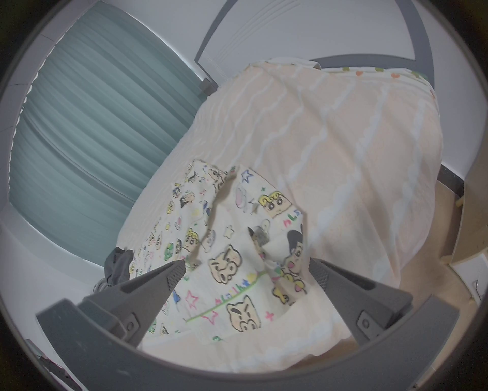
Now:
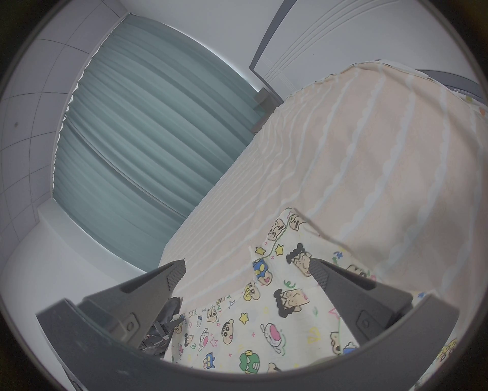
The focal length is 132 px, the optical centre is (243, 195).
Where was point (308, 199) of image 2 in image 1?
[206, 152]
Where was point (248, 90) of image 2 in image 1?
[194, 79]
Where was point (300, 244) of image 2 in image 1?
[194, 171]
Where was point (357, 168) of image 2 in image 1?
[226, 128]
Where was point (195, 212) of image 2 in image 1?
[144, 192]
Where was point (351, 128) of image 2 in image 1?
[228, 107]
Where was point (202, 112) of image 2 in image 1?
[150, 99]
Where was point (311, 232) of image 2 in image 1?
[198, 162]
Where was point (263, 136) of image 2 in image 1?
[196, 119]
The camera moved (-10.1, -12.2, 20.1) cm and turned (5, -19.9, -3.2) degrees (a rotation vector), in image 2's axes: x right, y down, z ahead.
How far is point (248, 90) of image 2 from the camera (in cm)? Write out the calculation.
Same point in image 1: (194, 79)
Lens distortion: too large to triangulate
Depth by eye ~ 118.1 cm
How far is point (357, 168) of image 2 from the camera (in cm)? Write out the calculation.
Same point in image 1: (226, 128)
Lens distortion: too large to triangulate
Depth by eye ~ 17.5 cm
